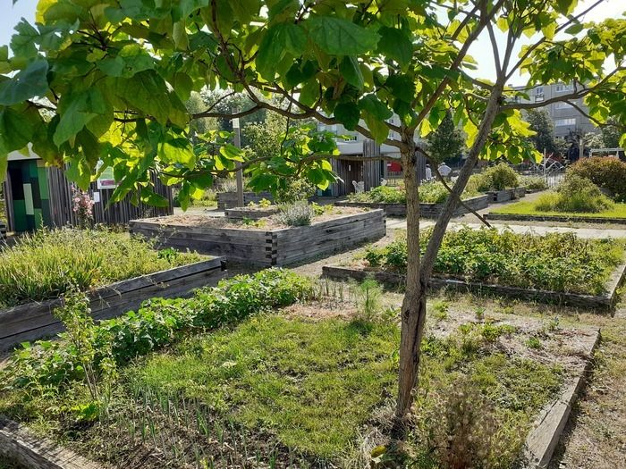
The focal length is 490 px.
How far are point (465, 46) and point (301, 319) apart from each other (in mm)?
3595

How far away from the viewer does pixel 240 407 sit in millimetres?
3496

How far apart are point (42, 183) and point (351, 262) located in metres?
10.4

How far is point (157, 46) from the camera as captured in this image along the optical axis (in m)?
1.42

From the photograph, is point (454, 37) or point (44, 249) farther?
point (44, 249)

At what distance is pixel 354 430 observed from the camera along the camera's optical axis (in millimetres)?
3162

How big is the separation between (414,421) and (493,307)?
3.47 m

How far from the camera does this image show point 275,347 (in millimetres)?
4562

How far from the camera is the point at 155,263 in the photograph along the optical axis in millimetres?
7148

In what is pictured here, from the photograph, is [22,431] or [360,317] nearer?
[22,431]

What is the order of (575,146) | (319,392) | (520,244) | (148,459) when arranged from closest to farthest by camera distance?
(148,459) → (319,392) → (520,244) → (575,146)

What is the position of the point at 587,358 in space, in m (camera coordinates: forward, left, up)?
(4.23, -2.36, -1.07)

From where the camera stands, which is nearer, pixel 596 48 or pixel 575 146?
pixel 596 48

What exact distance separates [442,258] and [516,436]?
15.4ft

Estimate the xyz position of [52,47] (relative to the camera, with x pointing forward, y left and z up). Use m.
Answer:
(1.04, 0.55, 0.39)

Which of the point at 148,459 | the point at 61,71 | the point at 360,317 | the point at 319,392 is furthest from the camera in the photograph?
the point at 360,317

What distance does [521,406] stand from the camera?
3451 millimetres

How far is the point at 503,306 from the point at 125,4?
6005mm

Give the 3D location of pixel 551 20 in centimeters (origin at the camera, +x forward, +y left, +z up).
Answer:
(288, -139, 126)

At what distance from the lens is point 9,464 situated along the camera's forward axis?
3.19 meters

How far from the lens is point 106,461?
9.86 ft

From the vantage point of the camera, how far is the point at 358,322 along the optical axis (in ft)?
16.8

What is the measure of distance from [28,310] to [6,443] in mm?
2578
